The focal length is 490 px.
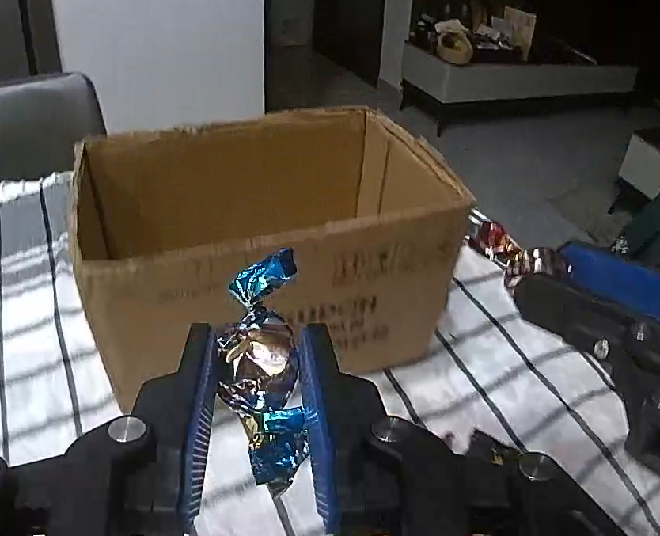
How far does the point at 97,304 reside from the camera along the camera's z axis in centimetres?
22.8

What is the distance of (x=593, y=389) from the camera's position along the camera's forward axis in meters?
0.369

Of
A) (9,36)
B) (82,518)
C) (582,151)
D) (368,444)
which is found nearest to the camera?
(82,518)

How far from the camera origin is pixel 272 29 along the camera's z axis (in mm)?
3216

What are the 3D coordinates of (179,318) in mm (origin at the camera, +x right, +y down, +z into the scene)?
(-81, 29, 254)

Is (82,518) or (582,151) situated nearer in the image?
(82,518)

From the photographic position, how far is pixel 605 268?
0.157 metres

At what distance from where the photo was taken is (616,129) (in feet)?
9.061

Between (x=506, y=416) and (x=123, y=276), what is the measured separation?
293 millimetres

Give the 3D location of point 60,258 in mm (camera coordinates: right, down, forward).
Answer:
(-266, -5, 430)

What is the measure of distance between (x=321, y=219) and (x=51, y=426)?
285 millimetres

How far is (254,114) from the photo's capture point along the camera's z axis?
146.8 centimetres

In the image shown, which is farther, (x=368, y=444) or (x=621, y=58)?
(x=621, y=58)

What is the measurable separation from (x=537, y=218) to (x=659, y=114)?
241.9cm

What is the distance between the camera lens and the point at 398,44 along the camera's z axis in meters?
2.499

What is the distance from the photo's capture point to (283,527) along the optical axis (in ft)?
0.900

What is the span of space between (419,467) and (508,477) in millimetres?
18

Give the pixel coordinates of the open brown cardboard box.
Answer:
(263, 248)

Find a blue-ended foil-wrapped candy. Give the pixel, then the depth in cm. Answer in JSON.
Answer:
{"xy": [261, 359], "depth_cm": 12.9}
